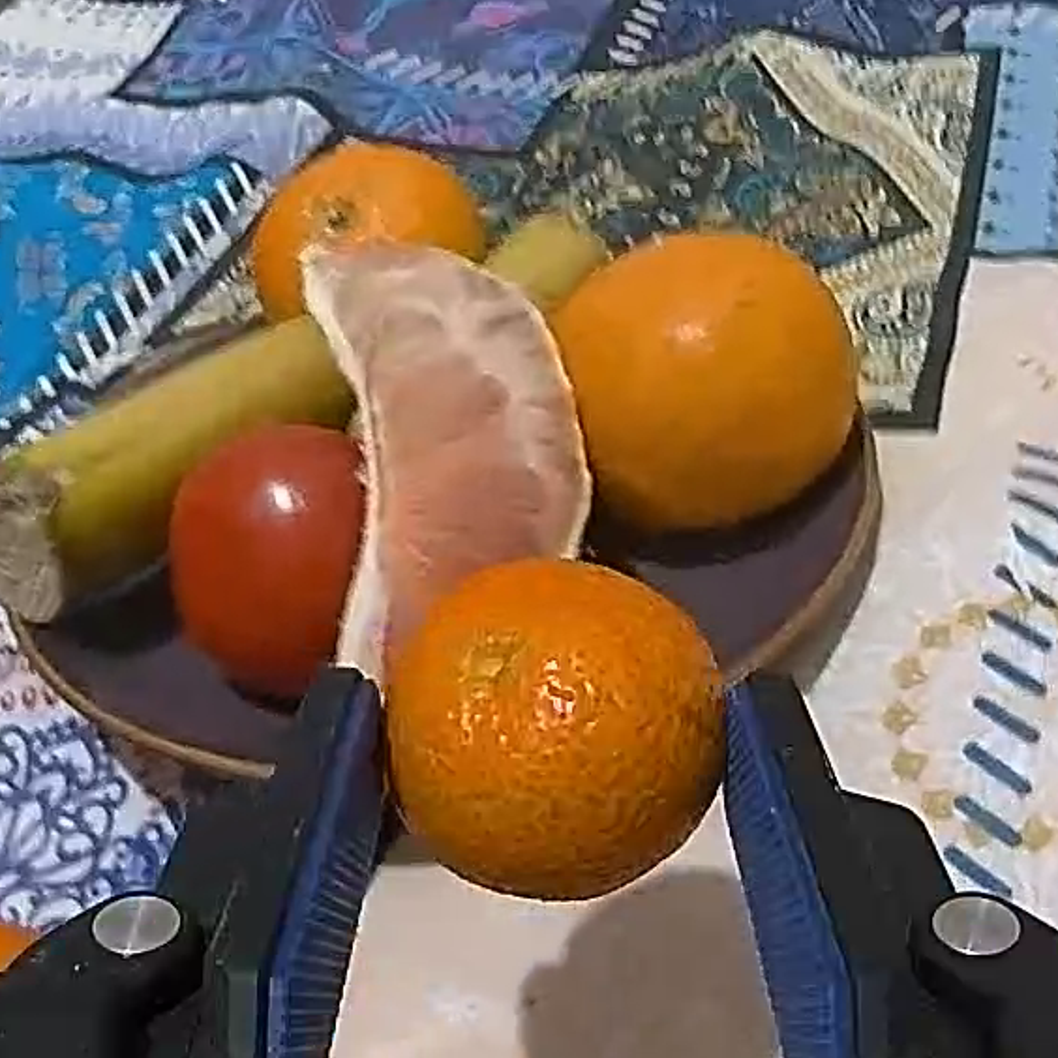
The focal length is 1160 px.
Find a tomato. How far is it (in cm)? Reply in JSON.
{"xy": [269, 516], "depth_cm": 19.4}
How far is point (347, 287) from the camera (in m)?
0.22
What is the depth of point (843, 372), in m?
0.22
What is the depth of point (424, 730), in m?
0.11
